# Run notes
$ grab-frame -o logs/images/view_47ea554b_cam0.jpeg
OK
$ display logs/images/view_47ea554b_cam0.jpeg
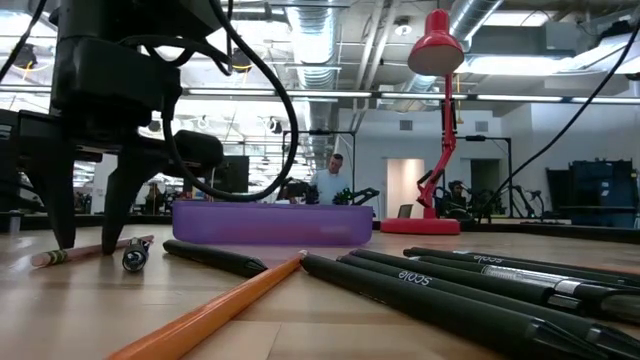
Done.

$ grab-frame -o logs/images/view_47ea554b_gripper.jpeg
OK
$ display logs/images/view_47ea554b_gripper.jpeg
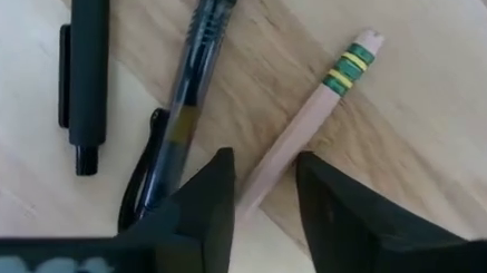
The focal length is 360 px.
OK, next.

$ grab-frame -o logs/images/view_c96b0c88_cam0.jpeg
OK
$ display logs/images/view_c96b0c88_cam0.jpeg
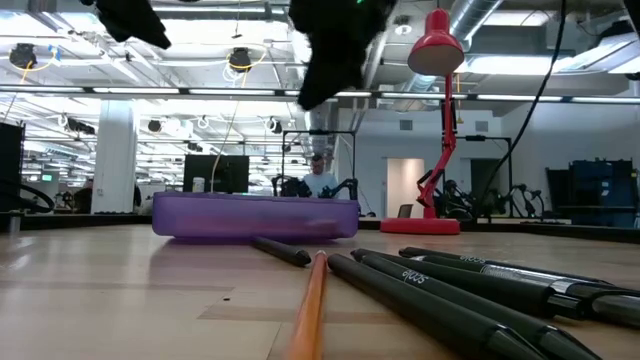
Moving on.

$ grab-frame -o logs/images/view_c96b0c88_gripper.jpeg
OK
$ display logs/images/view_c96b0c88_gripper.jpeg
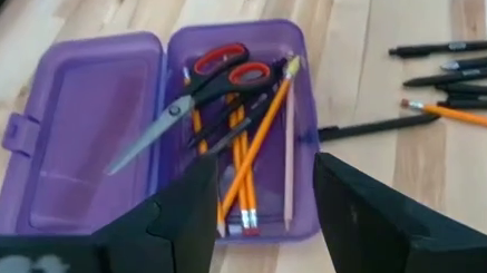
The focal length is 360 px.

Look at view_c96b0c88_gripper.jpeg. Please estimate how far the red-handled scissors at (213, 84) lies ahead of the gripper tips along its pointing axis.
Roughly 0.250 m

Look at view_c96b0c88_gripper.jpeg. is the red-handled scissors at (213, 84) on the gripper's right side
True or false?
False

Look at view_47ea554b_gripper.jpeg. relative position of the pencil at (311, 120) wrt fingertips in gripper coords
Right 0.010 m / up 0.018 m / back 0.006 m

